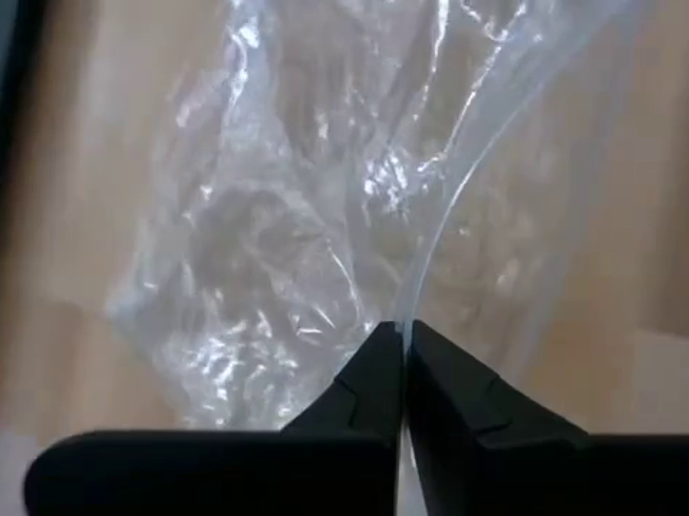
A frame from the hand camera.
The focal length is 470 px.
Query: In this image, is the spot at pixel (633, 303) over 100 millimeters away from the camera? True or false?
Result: True.
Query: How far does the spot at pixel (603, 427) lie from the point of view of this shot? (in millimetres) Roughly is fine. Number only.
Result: 160
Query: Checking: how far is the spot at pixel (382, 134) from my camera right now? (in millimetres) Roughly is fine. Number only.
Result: 186
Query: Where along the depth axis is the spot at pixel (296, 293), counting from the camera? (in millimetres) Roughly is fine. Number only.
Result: 189
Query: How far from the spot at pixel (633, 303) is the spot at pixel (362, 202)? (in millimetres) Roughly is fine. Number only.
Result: 106
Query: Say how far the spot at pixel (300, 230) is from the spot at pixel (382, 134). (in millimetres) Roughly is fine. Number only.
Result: 51
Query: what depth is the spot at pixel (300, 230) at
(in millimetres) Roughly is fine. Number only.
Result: 191
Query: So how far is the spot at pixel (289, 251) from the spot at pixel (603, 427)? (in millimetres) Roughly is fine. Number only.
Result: 134
